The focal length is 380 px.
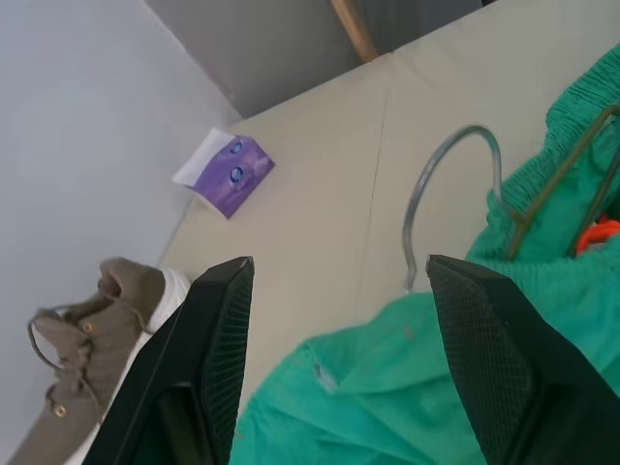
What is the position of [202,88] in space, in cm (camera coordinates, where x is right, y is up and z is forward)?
(-22.9, 31.5, 81.4)

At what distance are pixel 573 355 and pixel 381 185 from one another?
39.5cm

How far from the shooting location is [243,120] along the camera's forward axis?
0.895 meters

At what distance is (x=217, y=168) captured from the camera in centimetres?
58.9

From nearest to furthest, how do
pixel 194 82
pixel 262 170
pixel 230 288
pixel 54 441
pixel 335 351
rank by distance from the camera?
pixel 230 288 → pixel 335 351 → pixel 54 441 → pixel 262 170 → pixel 194 82

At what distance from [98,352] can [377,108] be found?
47.5 centimetres

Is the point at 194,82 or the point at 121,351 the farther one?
the point at 194,82

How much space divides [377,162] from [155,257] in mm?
410

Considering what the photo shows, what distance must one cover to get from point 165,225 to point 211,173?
0.525 feet

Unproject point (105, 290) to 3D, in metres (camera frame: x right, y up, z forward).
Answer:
(-0.249, -0.067, 0.461)

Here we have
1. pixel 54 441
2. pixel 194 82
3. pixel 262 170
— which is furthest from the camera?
pixel 194 82

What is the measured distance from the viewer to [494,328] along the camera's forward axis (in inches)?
2.69

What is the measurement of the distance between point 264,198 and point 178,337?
0.524 m

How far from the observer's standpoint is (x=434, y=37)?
59.1 centimetres

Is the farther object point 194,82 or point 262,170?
point 194,82

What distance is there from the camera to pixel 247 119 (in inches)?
32.72

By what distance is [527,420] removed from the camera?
0.204 ft

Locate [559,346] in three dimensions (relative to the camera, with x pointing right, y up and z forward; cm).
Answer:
(4.1, -1.9, 6.3)

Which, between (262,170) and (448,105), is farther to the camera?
(262,170)

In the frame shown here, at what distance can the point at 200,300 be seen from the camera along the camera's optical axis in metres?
0.073

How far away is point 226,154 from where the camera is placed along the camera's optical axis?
595 millimetres

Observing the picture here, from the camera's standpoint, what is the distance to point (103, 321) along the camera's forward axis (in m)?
0.424
